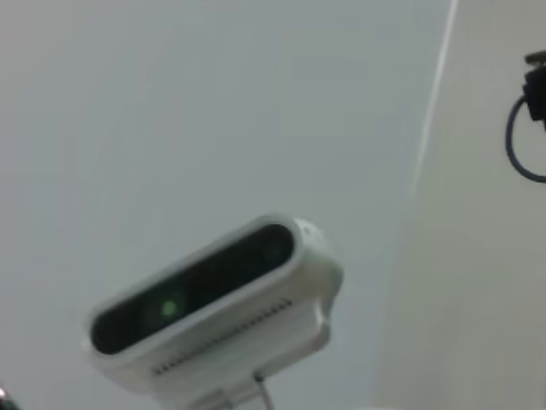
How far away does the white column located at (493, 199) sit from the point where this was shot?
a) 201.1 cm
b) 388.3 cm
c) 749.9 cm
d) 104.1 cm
a
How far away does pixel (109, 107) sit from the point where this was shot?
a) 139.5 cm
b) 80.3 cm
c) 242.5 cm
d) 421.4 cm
b
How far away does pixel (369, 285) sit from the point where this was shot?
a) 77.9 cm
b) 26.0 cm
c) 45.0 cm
a
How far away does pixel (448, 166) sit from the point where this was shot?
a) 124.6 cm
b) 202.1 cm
b
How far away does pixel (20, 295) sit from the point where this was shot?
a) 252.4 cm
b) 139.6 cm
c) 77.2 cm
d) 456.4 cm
c
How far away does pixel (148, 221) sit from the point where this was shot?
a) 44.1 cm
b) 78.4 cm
b
